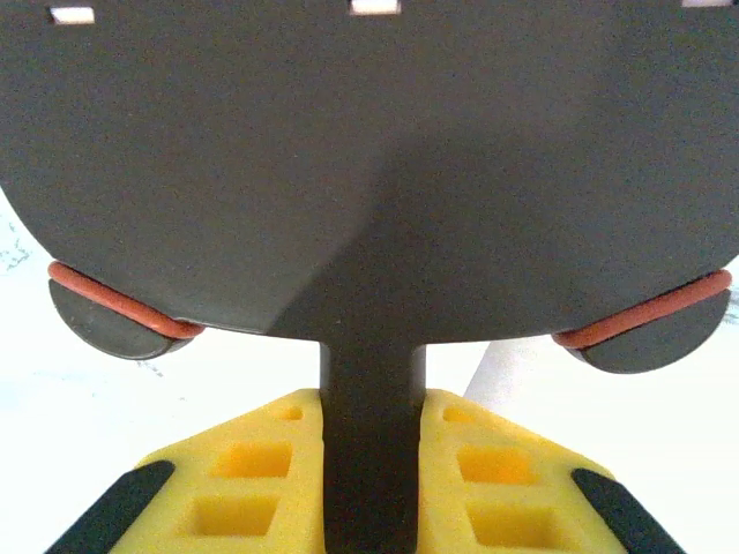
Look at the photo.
the spot at pixel x=569, y=193 distance from lens = 6 cm
the spot at pixel x=51, y=391 to the spot at pixel x=691, y=254 straight line = 22 cm
d(the spot at pixel x=569, y=193, the spot at pixel x=156, y=134) = 6 cm
depth of the spot at pixel x=156, y=134 = 6 cm
nearer the camera, the spot at pixel x=51, y=391 or the spot at pixel x=702, y=291 = the spot at pixel x=702, y=291
depth at the spot at pixel x=539, y=161 = 6 cm
distance from camera to the spot at pixel x=691, y=254 = 7 cm
the spot at pixel x=539, y=161 to the spot at pixel x=489, y=222 straight line = 1 cm
